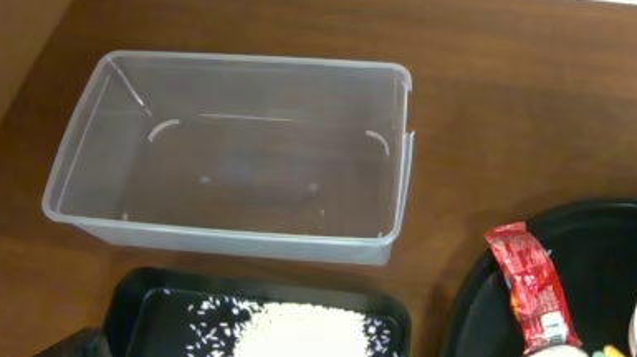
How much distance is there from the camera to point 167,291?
0.543 meters

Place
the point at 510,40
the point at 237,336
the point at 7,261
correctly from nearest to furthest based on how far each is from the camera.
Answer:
the point at 237,336 < the point at 7,261 < the point at 510,40

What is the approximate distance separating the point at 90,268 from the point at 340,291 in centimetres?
26.1

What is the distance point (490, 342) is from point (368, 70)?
0.279 m

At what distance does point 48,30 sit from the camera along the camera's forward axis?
0.729m

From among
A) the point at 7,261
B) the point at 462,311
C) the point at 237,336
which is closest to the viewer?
the point at 462,311

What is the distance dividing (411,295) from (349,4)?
0.389m

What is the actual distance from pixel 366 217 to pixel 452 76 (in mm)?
205

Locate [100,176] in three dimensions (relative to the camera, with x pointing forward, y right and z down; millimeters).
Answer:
(563, -216, -3)

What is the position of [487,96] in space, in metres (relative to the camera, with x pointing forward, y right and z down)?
(0.602, 0.196, -0.095)

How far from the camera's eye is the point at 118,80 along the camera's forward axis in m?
0.581

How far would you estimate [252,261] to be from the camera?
0.545 metres

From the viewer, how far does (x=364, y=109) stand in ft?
1.898

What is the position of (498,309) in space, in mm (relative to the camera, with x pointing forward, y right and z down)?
(487, 168, 122)

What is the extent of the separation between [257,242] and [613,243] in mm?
341

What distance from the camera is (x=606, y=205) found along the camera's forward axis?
50.3 centimetres

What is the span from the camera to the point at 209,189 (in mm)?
592

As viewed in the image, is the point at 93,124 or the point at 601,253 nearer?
the point at 601,253

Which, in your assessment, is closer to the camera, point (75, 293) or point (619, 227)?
point (619, 227)

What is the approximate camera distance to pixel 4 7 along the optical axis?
654 mm

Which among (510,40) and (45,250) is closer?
(45,250)

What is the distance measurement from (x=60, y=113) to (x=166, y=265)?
0.250 m

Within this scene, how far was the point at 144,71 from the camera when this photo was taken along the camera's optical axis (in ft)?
1.901
